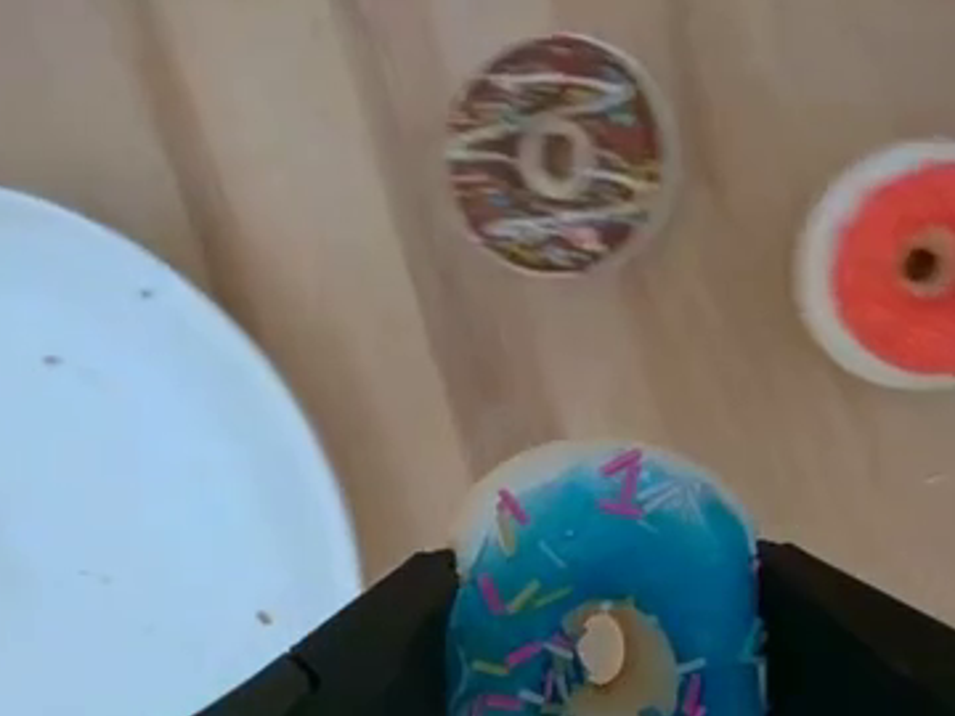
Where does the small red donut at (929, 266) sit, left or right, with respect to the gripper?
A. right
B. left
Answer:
A
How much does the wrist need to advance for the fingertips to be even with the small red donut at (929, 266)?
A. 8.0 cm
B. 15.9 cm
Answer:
A
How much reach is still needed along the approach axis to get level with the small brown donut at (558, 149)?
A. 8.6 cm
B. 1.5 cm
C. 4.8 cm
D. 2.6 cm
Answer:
A
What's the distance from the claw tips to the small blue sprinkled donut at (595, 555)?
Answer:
1.8 cm.
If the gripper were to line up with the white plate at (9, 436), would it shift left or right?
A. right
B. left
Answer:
B
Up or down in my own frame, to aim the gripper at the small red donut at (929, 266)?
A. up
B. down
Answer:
A
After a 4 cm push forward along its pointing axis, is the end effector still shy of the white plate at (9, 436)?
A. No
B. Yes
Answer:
B
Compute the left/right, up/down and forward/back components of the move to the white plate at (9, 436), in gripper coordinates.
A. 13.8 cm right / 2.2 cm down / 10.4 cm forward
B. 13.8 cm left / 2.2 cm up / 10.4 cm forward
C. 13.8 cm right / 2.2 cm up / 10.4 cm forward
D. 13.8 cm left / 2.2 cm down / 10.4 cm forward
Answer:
D
